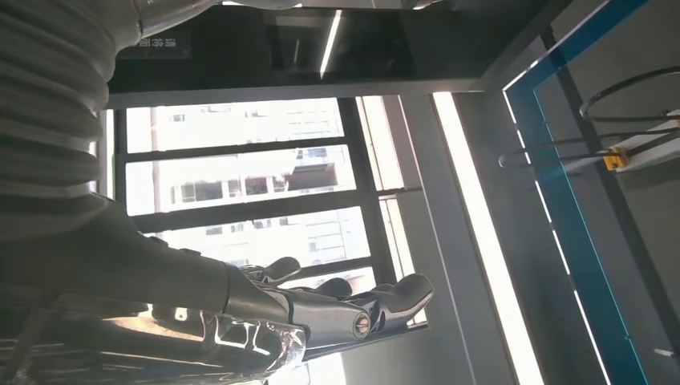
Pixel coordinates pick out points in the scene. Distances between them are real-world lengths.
What is the direct line distance between the point at (291, 162) and the point at (432, 261)?
4.8 ft.
What is the direct line distance between the point at (271, 225) and the point at (301, 171)?
1.8 ft.
What is the direct line distance between the point at (601, 180) and the point at (393, 257)?
5.3 ft.
Along the viewing direction, how far away is the point at (393, 257)?
9.7 ft.
Depth of the point at (601, 180) from the viewer?
5.7 ft.
How much distance separates the camera from the point at (271, 225)?
9.2 ft.
Find the depth of the point at (291, 162).
9.8 ft.
